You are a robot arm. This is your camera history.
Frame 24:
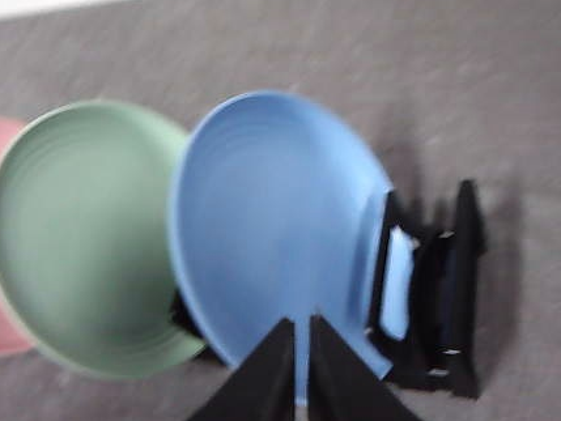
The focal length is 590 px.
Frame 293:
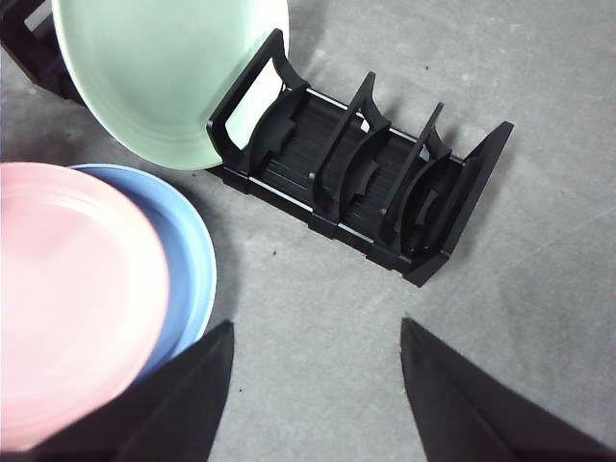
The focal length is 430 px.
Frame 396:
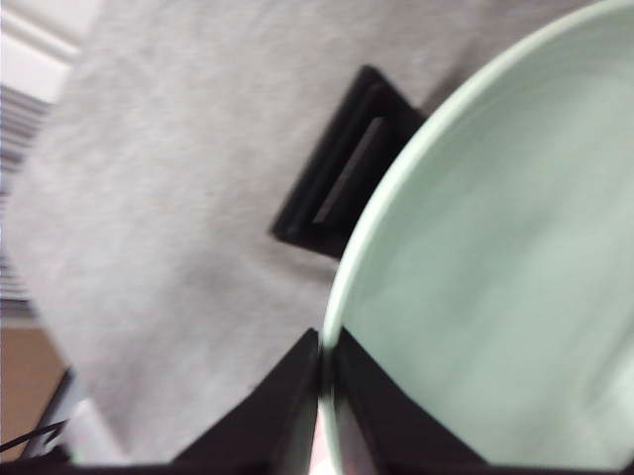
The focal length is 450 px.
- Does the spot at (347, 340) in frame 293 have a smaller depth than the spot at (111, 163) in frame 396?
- yes
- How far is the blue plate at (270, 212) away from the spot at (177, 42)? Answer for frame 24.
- about 41.1 cm
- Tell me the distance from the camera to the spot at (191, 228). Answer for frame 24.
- about 33.1 cm
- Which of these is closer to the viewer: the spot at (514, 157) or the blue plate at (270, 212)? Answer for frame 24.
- the blue plate at (270, 212)
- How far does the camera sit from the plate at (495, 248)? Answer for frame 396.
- about 15.0 cm
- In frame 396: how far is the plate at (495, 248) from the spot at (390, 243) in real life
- about 4.3 cm
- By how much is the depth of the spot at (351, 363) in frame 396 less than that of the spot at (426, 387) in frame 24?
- 28.5 cm
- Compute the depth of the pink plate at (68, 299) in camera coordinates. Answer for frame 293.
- about 32.2 cm
